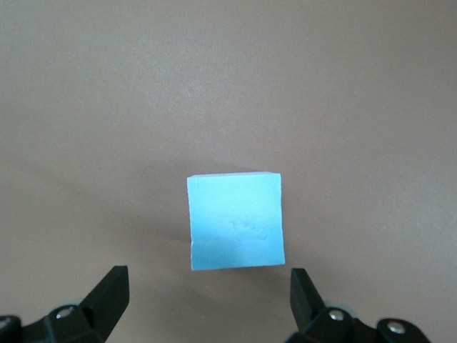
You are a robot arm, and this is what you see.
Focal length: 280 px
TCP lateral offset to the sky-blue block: Right: 15 mm
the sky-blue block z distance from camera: 183 mm
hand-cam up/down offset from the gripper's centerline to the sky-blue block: Up: 32 mm
